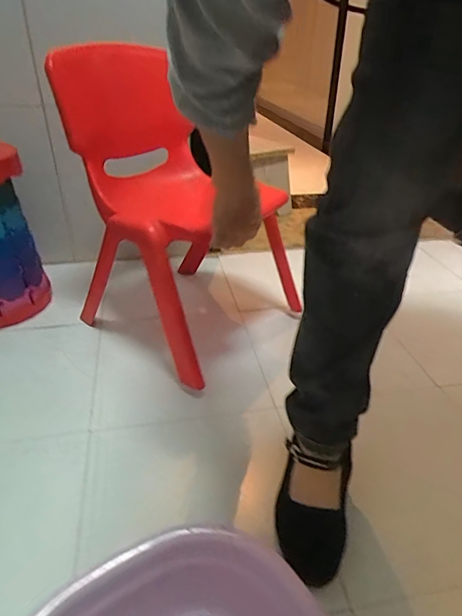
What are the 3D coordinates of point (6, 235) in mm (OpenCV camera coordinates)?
(-408, -131, 769)

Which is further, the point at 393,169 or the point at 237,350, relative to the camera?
the point at 237,350

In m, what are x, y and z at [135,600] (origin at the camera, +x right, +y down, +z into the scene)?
(-0.092, 0.284, 0.411)

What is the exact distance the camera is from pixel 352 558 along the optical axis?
0.494m

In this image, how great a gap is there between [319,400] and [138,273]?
0.648 meters

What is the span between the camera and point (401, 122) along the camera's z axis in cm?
35.7

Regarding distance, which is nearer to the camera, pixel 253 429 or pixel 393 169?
pixel 393 169

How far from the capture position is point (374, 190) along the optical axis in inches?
14.76

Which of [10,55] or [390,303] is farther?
[10,55]

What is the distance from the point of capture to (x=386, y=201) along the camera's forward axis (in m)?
0.379

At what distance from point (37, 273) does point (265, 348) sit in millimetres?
535

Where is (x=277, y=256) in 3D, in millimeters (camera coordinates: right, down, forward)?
(100, -108, 899)

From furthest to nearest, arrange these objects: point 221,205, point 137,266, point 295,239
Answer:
point 295,239
point 137,266
point 221,205

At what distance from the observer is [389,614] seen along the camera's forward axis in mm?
461

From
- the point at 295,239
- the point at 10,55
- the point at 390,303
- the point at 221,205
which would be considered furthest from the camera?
the point at 295,239

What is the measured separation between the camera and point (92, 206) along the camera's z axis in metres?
1.154

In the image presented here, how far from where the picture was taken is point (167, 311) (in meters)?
0.660

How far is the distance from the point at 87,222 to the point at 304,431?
2.865ft

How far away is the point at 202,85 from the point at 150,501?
1.663 feet

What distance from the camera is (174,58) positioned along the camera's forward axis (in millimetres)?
365

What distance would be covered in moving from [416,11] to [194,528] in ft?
1.640

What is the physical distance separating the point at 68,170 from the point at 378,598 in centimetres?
101.8

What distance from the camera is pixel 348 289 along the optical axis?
425 mm
